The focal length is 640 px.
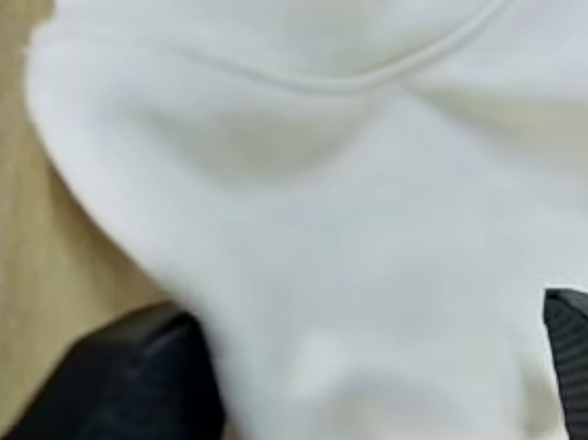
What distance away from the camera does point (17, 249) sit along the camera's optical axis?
8.9 cm

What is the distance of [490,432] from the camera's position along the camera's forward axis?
9.9 cm

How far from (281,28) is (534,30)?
5.3cm

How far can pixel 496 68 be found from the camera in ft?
0.395

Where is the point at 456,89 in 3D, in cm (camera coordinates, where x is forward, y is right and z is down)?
(11.8, 3.0, -2.4)

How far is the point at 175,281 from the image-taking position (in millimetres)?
84

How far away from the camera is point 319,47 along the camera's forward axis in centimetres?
10.9

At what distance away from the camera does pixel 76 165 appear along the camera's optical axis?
92mm

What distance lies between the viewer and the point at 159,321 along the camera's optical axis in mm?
75

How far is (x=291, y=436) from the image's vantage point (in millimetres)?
83

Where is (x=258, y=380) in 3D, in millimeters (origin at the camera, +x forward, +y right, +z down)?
(81, -5, 20)

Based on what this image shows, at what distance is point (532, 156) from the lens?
0.124 m

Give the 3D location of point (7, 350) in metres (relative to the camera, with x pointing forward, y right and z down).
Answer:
(0.085, -0.037, 0.017)
